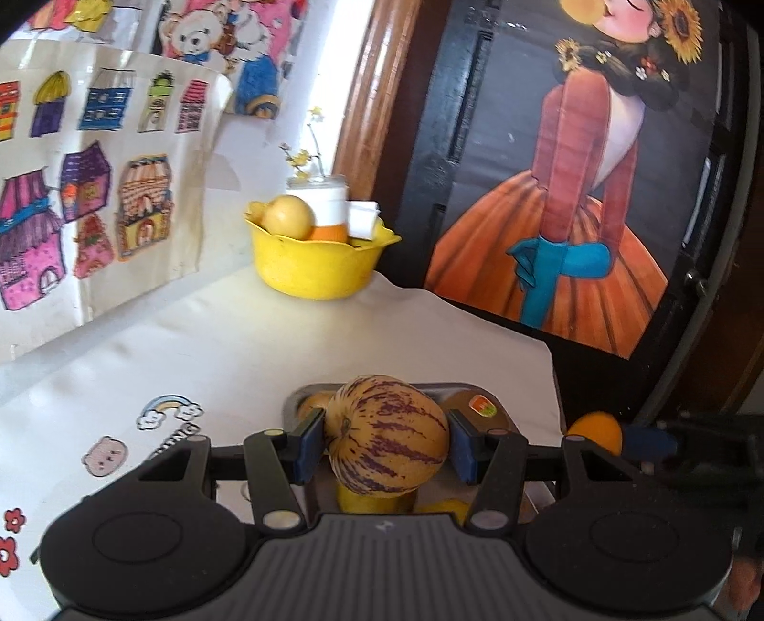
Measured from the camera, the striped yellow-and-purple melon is 4.7 inches away.
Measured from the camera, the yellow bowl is 16.5 inches away.
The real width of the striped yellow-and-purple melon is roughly 1.8 inches.
